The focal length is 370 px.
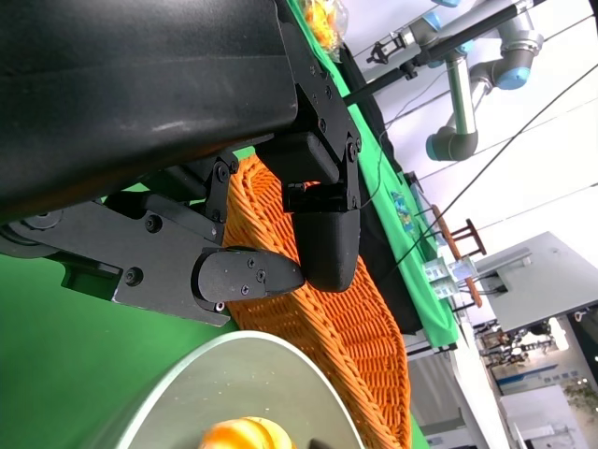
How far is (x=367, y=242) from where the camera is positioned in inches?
35.54

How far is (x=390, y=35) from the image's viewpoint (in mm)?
1282

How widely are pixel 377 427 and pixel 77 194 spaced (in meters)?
0.293

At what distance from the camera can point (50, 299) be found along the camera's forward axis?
0.640ft

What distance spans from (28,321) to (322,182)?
0.541 feet

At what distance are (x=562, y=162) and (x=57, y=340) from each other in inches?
76.40

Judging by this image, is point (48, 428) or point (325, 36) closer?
point (48, 428)

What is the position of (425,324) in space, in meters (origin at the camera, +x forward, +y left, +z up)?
(0.923, -0.303, -0.249)

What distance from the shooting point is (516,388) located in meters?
5.714

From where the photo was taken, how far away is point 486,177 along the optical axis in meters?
1.706

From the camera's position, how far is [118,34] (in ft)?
0.197

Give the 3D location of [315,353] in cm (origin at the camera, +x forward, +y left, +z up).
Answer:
(28.6, -0.8, -10.0)

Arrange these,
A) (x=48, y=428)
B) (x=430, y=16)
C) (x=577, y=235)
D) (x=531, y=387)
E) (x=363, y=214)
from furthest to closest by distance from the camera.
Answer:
1. (x=531, y=387)
2. (x=577, y=235)
3. (x=430, y=16)
4. (x=363, y=214)
5. (x=48, y=428)

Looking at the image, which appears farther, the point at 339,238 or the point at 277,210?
the point at 277,210

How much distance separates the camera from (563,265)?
1.219m

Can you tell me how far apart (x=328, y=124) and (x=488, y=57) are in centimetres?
164.1

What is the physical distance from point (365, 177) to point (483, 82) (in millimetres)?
904

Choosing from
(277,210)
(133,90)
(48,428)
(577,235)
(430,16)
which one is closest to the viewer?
(133,90)

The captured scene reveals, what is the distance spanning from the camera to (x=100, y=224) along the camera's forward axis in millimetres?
87

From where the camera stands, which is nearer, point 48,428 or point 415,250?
point 48,428

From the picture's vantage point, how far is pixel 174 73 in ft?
0.227

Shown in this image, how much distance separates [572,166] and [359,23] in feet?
3.690

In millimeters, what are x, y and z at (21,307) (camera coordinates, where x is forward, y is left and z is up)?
(181, 142, -41)
